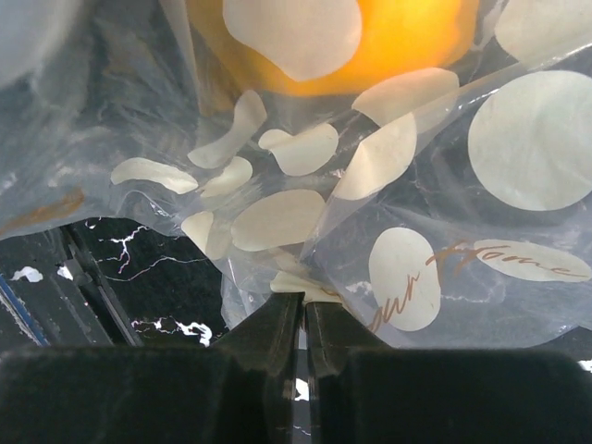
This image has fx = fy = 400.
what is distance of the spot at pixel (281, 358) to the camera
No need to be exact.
7 cm
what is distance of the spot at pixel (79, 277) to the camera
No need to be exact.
26 cm
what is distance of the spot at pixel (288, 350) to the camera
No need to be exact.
8 cm
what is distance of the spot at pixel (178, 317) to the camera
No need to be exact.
24 cm
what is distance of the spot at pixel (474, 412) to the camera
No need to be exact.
3 cm
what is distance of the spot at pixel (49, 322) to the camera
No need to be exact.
29 cm
